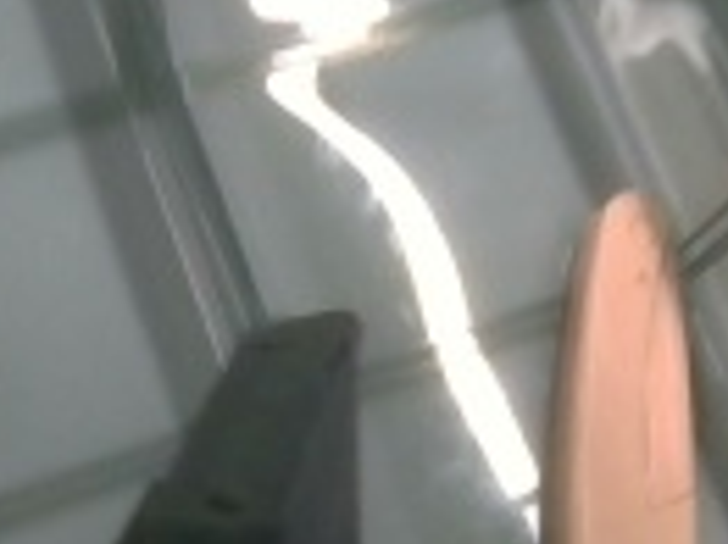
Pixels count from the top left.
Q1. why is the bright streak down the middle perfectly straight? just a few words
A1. it isn't, it's curved

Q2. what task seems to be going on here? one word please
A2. unclear

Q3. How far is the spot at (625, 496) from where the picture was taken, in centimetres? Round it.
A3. ~15 cm

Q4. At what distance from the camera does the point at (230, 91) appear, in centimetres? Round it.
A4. ~17 cm

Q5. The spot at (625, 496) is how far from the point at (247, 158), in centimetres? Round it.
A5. ~7 cm

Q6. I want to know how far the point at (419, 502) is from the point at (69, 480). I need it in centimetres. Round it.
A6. ~4 cm

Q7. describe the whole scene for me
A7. a shiny grey surface fills most of the view, crossed by darker lines and bands, with a bright wavy streak of light running down the middle. a dark finger and a pinkish-orange one, probably the gripper's, reach in from the bottom. there's a blurry whitish patch in the top right corner.

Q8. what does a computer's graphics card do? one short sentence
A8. it handles drawing the images you see on the screen.

